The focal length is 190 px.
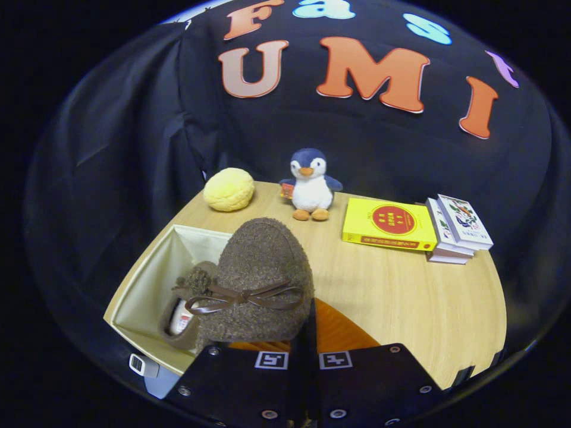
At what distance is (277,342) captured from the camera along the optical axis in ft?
0.27

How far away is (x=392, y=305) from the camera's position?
0.34 meters

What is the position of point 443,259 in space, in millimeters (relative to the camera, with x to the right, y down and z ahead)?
(439, 144, 402)

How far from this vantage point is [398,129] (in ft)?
1.73

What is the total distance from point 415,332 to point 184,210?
822mm

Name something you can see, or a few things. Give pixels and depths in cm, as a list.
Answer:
- penguin toy (310, 184): 54.4 cm
- wooden table (407, 303): 33.7 cm
- yellow round plush (228, 189): 56.5 cm
- yellow book (389, 224): 47.8 cm
- orange panel (344, 336): 8.5 cm
- open storage box (154, 279): 28.8 cm

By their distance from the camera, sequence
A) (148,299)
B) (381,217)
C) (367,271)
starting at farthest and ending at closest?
(381,217), (367,271), (148,299)

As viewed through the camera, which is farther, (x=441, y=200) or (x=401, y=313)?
(x=441, y=200)

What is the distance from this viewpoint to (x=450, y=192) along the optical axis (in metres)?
0.57

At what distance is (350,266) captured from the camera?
1.452ft

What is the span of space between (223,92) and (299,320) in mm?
949

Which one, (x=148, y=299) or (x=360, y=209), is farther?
(x=360, y=209)

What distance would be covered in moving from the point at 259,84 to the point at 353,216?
66.7cm

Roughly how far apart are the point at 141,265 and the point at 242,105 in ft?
2.52

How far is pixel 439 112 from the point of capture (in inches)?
16.14

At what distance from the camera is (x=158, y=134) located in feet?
2.44

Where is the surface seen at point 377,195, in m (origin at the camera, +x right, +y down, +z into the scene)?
(0.375, -0.089, 0.731)

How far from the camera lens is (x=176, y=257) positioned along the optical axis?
35.7cm
